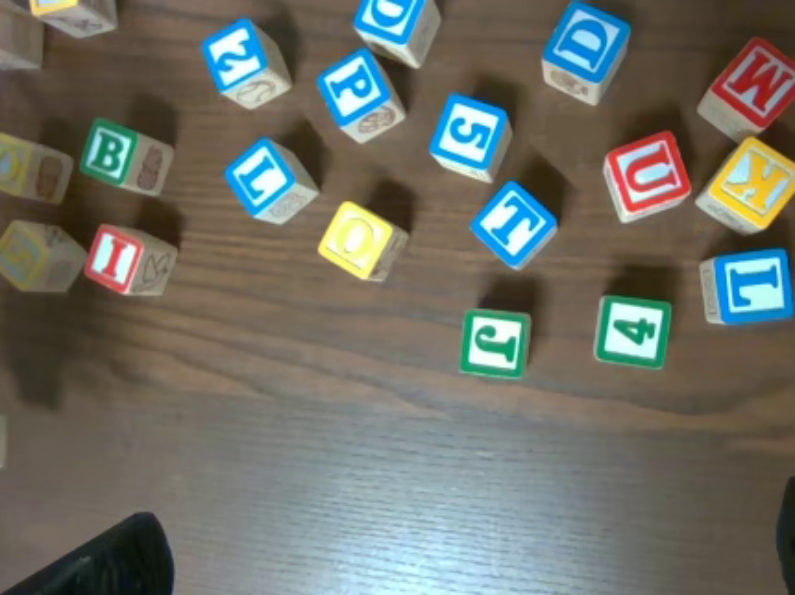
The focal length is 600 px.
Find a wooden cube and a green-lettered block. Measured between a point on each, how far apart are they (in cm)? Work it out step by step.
Wooden cube: at (361, 244), depth ≈ 29.4 cm
Green-lettered block: at (498, 329), depth ≈ 28.3 cm
Offset across the image ≈ 7.8 cm
Depth offset = 29.4 - 28.3 = 1.1 cm
Straight-line distance = sqrt(offset across the image^2 + depth offset^2) = sqrt(7.8^2 + 1.1^2) = 7.9 cm
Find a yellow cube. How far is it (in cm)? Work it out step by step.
Pixel: (751, 189)
Edges: (724, 167), (779, 210)
Span in pixels = sqrt((779 - 724)^2 + (210 - 167)^2) = 70 px
Real span ≈ 3.0 cm
Distance = focal length * real span / span in pixels = 600 * 3.0 / 70 = 25.7 cm
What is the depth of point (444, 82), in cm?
31.4
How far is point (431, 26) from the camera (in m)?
0.304
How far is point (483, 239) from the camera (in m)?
0.283
